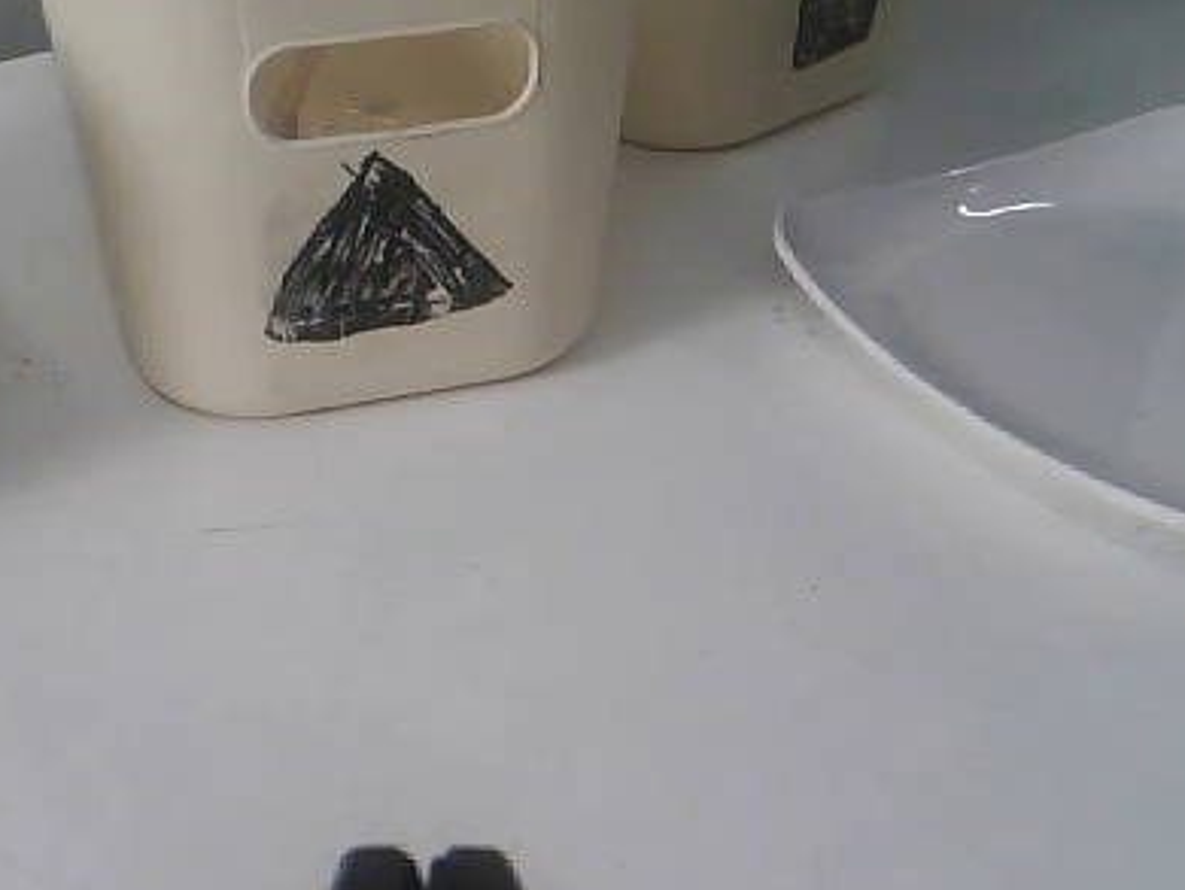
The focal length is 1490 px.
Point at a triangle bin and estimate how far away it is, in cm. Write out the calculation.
Location: (350, 235)
Opposite edges: (86, 156), (615, 156)
Apparent span = 615 - 86 = 529 px
Actual span ≈ 15.6 cm
Distance from the camera = focal length · actual span / apparent span = 1490 · 15.6 / 529 = 43.9 cm
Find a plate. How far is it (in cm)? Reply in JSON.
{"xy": [1137, 323], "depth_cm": 50.2}
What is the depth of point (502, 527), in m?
0.42
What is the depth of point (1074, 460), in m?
0.44
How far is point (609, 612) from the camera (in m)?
0.39
